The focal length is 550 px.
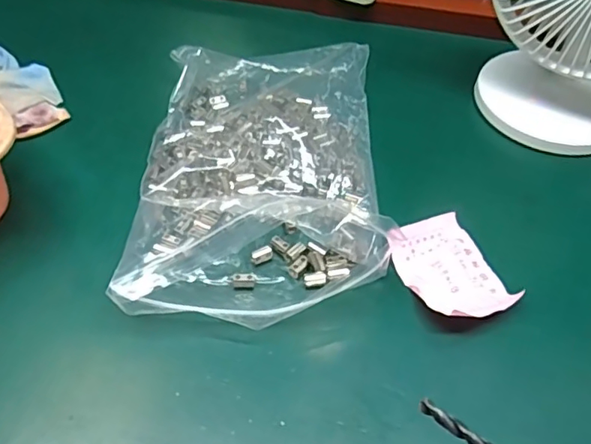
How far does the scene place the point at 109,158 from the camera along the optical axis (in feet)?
1.48

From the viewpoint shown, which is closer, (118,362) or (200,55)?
(118,362)

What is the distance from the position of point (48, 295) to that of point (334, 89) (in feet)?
0.96

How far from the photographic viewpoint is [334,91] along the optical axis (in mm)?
496

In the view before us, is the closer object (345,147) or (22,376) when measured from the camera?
(22,376)

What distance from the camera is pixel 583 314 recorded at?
1.232 feet

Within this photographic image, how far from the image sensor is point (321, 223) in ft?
1.31

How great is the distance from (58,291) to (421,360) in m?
0.24

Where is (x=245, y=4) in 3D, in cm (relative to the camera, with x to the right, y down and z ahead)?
(-5.5, -23.9, 60.6)

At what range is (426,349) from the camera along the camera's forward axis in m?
0.35

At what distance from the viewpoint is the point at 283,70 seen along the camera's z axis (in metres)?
0.53

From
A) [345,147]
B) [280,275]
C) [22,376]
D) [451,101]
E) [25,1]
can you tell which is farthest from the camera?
[25,1]

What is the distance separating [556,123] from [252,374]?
34.3cm

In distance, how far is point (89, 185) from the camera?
43.0 centimetres

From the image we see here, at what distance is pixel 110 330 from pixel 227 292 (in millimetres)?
78

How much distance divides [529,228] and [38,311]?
355 millimetres

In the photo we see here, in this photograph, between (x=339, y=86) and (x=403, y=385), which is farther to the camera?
(x=339, y=86)

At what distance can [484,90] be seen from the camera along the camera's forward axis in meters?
0.51

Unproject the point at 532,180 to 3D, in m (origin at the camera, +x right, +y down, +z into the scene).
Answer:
(0.198, -0.035, 0.461)

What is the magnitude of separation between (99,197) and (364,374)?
23.8cm

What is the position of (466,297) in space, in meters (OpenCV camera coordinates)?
(0.113, 0.050, 0.364)

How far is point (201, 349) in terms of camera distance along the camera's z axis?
345 millimetres

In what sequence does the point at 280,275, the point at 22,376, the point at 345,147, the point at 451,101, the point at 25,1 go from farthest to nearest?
the point at 25,1 → the point at 451,101 → the point at 345,147 → the point at 280,275 → the point at 22,376
